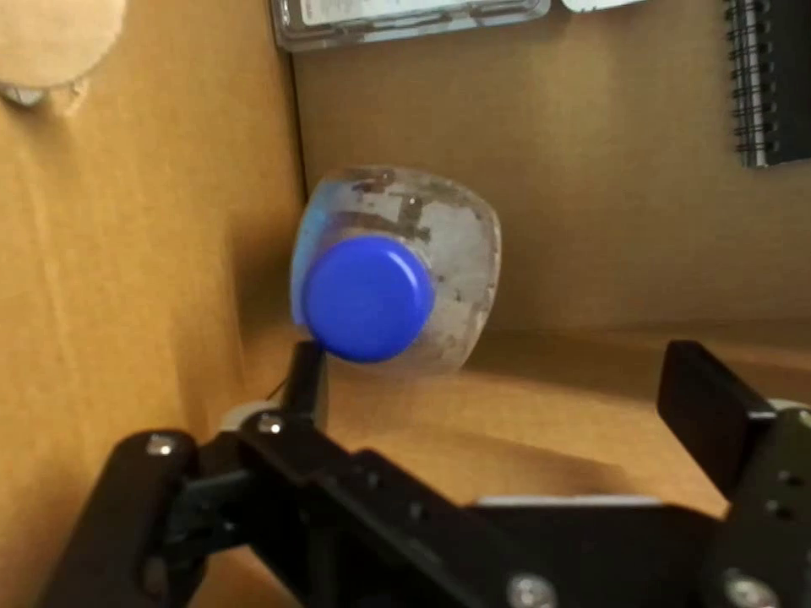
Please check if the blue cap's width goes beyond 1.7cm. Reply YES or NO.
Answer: YES.
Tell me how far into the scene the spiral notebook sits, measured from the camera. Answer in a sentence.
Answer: I'd say 27.3cm.
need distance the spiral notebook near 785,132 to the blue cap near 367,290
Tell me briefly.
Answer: ~23.5cm
